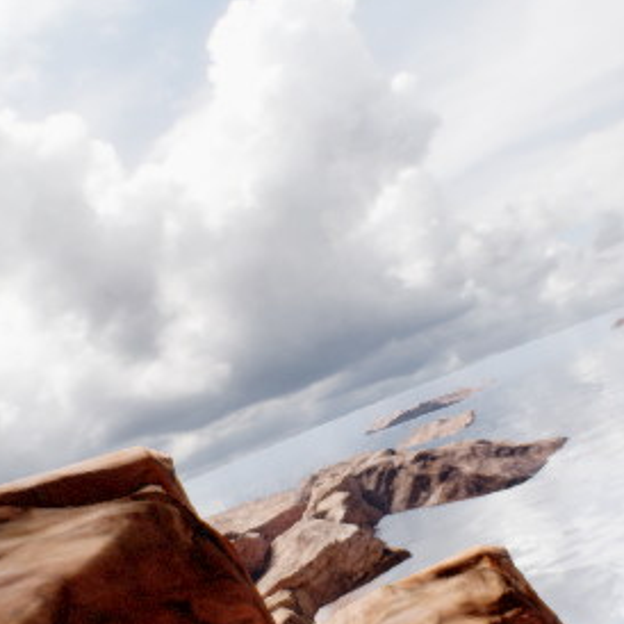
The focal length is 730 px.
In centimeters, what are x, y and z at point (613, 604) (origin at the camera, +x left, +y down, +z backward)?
(-2697, 2662, -6099)

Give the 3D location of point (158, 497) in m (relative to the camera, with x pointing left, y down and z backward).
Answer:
(2.35, 2.96, -10.95)

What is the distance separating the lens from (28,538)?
9.47 m

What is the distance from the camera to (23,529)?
9693 millimetres

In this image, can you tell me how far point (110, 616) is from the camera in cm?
831

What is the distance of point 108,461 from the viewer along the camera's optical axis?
12.0 m

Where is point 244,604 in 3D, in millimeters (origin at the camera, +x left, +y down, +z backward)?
(891, 3979, -9260)

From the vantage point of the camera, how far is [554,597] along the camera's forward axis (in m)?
67.4

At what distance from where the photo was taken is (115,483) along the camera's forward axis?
36.6ft

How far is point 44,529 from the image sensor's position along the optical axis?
9.74m

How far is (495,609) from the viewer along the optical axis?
24297 millimetres

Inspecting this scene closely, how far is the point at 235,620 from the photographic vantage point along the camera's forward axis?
8.97 m

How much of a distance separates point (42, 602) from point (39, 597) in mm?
82
